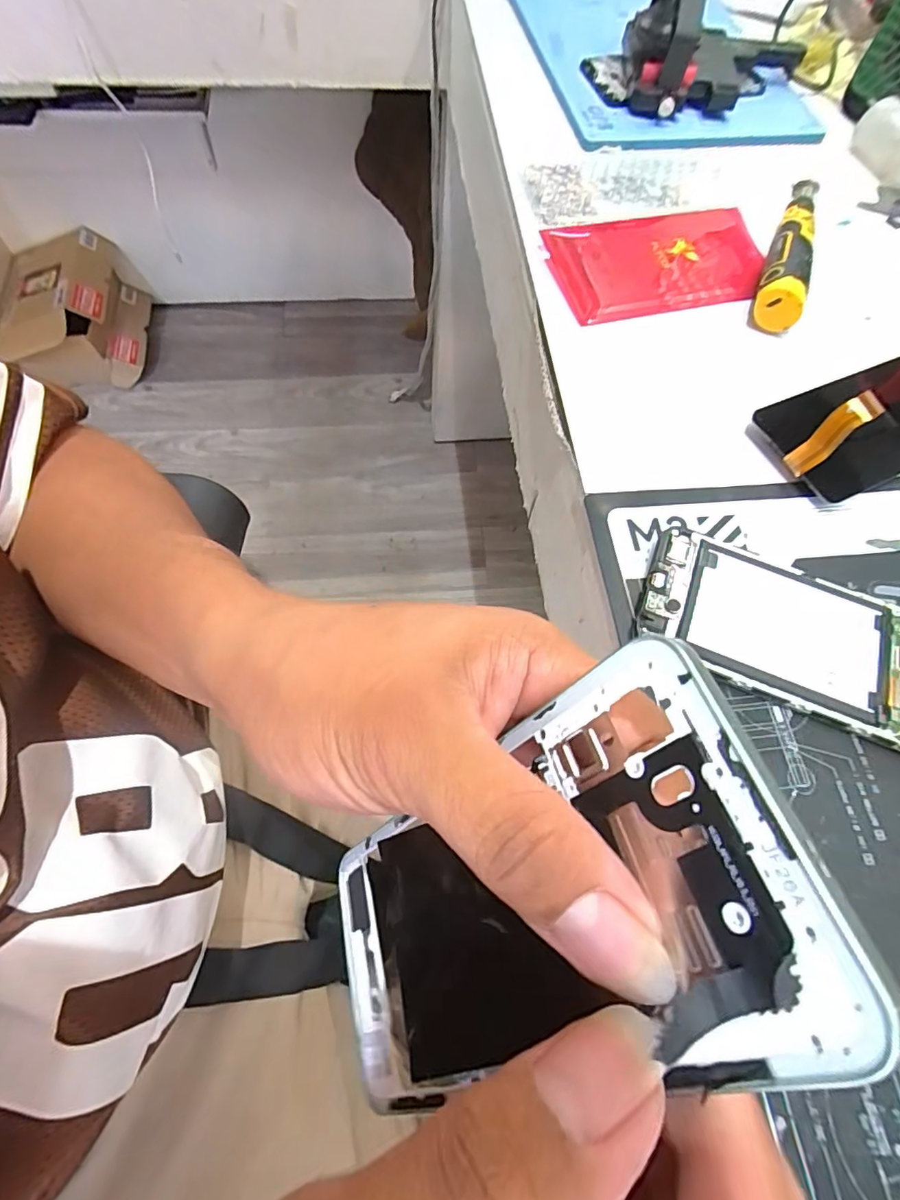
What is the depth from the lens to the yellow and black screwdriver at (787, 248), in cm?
37.7
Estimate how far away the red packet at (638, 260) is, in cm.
38.0
